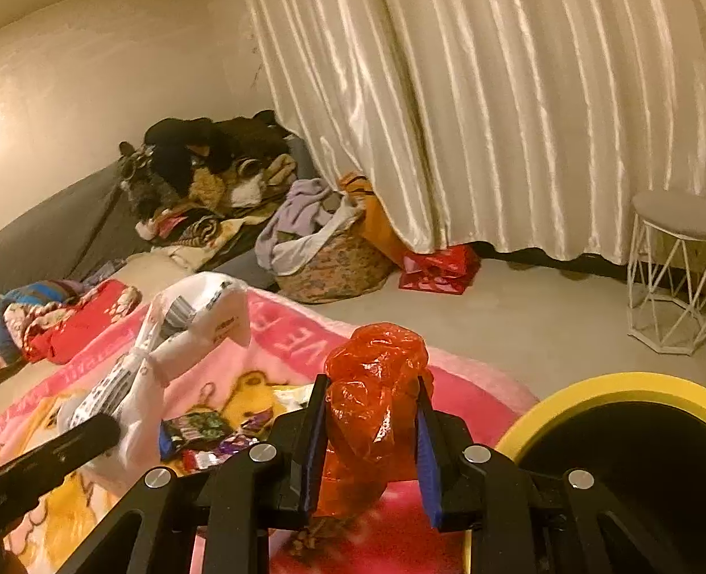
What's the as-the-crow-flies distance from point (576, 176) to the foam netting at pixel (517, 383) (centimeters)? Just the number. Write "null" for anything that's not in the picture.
null
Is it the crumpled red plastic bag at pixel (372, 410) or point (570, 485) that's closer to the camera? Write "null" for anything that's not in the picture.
point (570, 485)
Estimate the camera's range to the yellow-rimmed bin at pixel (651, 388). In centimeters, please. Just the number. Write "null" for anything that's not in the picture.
21.8
